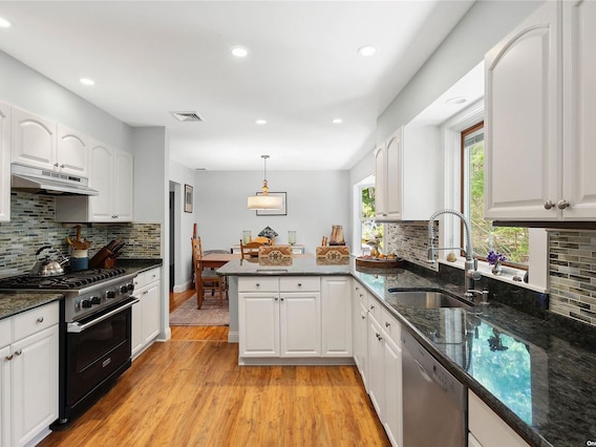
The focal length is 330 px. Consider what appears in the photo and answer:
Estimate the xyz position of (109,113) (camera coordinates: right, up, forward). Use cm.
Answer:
(-194, 113, 333)

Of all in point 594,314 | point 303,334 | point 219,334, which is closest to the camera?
point 594,314

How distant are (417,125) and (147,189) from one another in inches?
114

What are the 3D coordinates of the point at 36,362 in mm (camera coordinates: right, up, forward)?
(-1562, -828, 1919)

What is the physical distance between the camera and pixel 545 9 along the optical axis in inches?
41.8

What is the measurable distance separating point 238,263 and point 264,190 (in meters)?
2.22

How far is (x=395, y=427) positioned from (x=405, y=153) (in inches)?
74.5

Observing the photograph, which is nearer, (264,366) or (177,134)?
(264,366)

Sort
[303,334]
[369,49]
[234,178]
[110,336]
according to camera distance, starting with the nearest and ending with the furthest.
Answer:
[369,49] < [110,336] < [303,334] < [234,178]

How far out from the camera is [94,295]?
2350mm

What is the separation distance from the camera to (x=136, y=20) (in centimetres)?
181

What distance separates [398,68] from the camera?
7.92ft

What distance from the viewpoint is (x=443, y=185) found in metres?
2.63

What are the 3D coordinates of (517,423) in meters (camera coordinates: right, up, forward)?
(0.51, -0.47, 0.79)

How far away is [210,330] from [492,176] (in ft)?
12.1

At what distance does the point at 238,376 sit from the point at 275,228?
14.8ft

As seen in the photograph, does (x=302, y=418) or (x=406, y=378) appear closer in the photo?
(x=406, y=378)

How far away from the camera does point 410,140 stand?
2.66 metres

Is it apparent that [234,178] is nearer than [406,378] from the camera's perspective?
No

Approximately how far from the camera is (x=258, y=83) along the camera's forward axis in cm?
266

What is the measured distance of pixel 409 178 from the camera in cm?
264

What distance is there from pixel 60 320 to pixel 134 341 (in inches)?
43.5

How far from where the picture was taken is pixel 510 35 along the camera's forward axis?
1.23 metres
